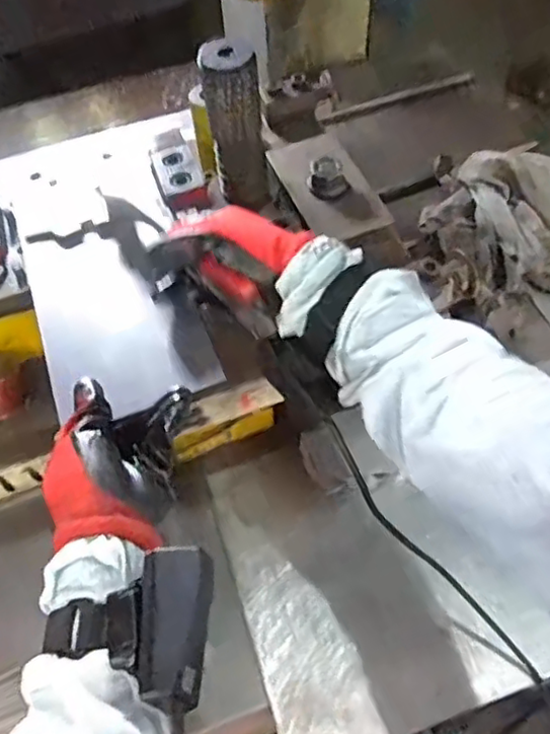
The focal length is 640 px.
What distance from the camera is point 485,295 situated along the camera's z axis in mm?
736

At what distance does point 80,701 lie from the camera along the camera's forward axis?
308 millimetres

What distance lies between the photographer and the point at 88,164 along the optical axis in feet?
1.967

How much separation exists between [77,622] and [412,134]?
799mm

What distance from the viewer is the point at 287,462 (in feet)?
2.081

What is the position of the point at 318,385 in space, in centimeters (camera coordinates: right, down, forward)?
(2.8, 1.1, 41.9)

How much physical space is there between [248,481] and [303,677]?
173 millimetres

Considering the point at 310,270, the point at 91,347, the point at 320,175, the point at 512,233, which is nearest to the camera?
the point at 310,270

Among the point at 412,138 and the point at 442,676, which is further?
the point at 412,138

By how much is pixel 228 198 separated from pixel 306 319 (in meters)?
0.243

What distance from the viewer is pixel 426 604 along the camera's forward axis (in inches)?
23.44

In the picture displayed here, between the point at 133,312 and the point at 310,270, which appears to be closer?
the point at 310,270

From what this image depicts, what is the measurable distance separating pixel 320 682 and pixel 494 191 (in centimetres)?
57.2

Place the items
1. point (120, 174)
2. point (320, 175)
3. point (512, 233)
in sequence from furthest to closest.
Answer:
1. point (512, 233)
2. point (320, 175)
3. point (120, 174)

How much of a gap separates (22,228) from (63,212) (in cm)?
3.7

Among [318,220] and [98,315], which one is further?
[318,220]

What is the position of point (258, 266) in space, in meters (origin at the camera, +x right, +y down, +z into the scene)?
(-0.011, -0.067, 0.421)

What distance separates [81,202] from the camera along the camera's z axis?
562mm

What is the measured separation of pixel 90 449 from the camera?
399mm

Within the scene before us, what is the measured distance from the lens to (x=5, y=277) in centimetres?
53.2

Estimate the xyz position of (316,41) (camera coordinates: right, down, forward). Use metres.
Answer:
(0.065, -0.511, 0.967)

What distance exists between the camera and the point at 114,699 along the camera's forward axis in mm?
319

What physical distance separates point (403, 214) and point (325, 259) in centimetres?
49.0
